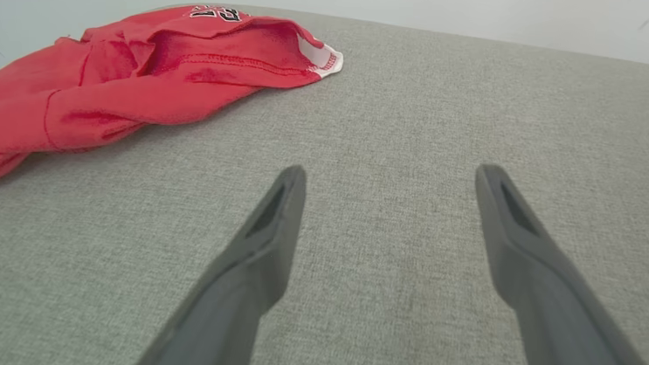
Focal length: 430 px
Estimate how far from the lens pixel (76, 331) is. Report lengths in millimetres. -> About 187 millimetres.
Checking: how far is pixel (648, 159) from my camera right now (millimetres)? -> About 242 millimetres.
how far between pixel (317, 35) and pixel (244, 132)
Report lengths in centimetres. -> About 17.0 centimetres.
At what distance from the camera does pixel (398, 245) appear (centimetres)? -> About 20.3 centimetres.
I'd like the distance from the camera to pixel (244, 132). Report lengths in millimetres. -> About 270 millimetres.
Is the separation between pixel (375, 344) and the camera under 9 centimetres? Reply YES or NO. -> NO.
